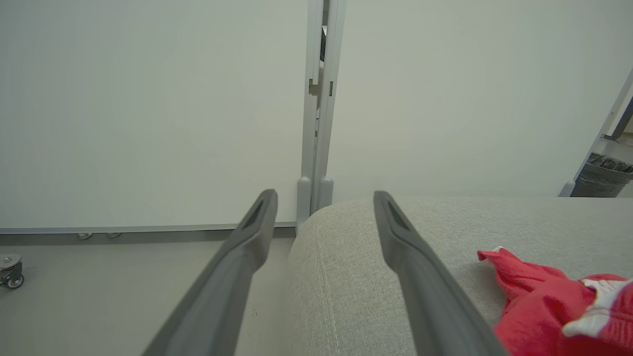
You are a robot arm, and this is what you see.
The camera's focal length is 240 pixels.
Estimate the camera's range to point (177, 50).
524 mm
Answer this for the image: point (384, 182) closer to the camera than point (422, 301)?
no
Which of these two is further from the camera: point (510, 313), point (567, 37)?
point (567, 37)
